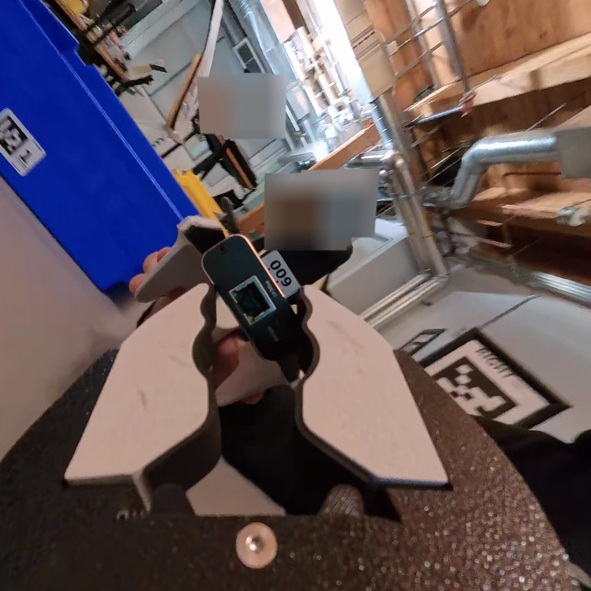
Prompt: Which is closer to where the photo was taken from, pixel 15,239 or pixel 305,412?
A) pixel 15,239 B) pixel 305,412
Response: B

Prompt: I need the actual distance from pixel 238,156 to pixel 53,223, not the on-screen one.
A) 1.680 m B) 2.742 m C) 4.475 m D) 1.030 m
Response: B

Prompt: Find the distance between pixel 69,444 and pixel 302,325.
A) 0.058 m B) 0.083 m
Response: B

Prompt: How far is pixel 299,467 from me, looking through this camera?
A) 0.290 m B) 0.147 m C) 0.038 m D) 0.075 m
Response: D

Prompt: If you measured from the camera, would pixel 302,325 or pixel 69,444 be closer?
A) pixel 302,325 B) pixel 69,444
Response: B

Prompt: Give me the difference in range between pixel 238,156 and pixel 53,223, the first being farther.
A) 7.741 m B) 2.513 m C) 4.410 m
Response: B

Prompt: Give an estimate of the distance between pixel 305,412 and pixel 15,239.
A) 0.270 m B) 0.472 m
Response: A

